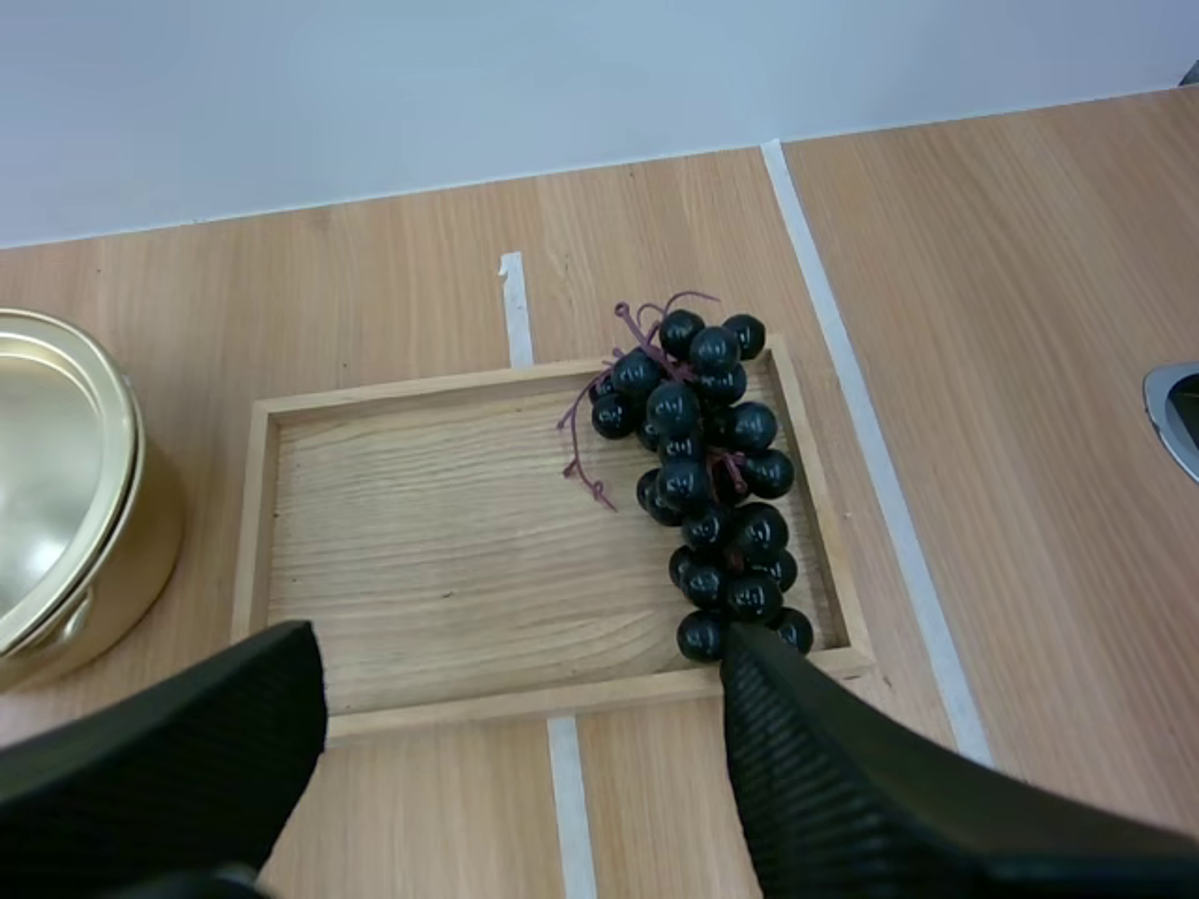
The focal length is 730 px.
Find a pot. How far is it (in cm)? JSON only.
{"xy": [88, 487], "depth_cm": 28.2}
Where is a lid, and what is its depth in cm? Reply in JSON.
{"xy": [68, 420], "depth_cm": 29.5}
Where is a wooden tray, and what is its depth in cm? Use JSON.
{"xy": [469, 589], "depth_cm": 32.1}
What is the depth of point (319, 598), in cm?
32.2
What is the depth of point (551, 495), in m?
0.34
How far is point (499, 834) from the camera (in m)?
0.29
